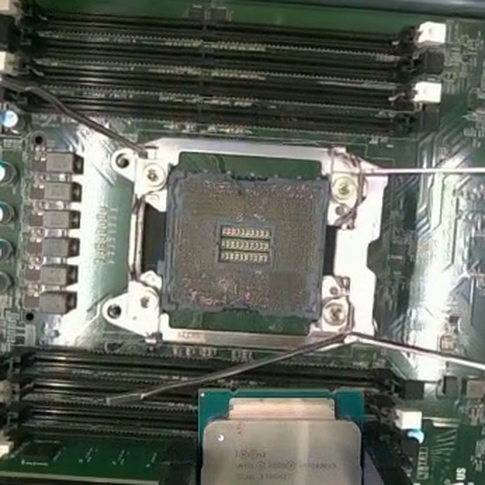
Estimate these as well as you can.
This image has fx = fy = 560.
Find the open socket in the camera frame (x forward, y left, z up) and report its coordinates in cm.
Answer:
20.7, 0.1, 0.0
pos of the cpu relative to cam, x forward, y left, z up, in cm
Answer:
14.4, -0.8, -5.7
